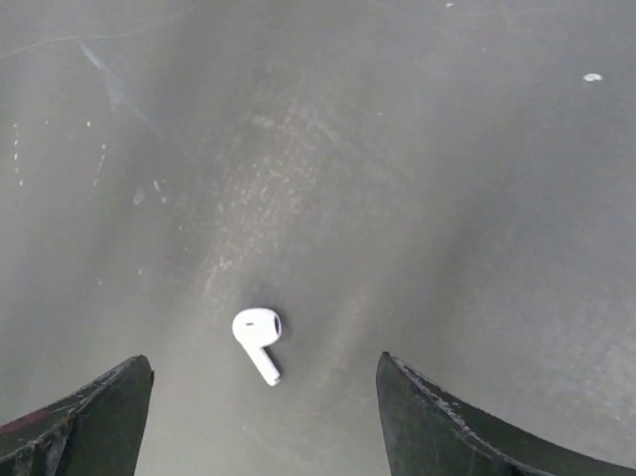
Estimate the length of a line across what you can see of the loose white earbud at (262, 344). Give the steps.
True size ≈ 1.7 cm
Endpoints: (248, 355), (282, 331)
Size in pixels = √((282 - 248)² + (355 - 331)²) = 42 px
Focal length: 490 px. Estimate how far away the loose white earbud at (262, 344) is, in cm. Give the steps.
Depth = focal length × true size / size in pixels = 490 × 1.7 / 42 = 19.8 cm
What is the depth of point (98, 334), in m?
0.228
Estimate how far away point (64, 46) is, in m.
0.207
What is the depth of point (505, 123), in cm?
15.3
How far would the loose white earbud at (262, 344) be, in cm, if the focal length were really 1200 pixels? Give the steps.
Depth = focal length × true size / size in pixels = 1200 × 1.7 / 42 = 48.6 cm
